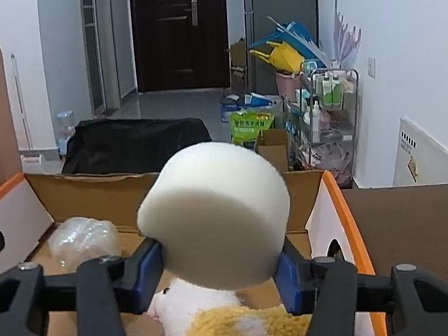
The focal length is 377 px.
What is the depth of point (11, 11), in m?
2.25
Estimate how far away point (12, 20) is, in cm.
227.3
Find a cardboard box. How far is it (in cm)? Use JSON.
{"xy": [323, 219], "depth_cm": 32.3}
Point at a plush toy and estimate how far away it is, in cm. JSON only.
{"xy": [216, 320], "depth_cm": 19.8}
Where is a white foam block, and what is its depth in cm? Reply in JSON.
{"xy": [216, 209], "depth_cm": 11.6}
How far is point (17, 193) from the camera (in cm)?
36.0
